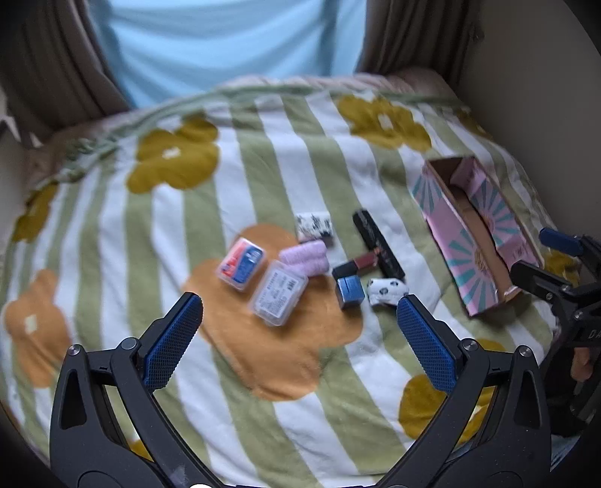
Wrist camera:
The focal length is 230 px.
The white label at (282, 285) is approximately 4.2 cm in width.
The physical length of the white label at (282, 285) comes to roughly 6.5 cm.
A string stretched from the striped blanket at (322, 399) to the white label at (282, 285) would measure 17.9 cm.
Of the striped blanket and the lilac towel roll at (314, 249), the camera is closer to the striped blanket.
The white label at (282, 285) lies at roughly 32.6 cm from the camera.
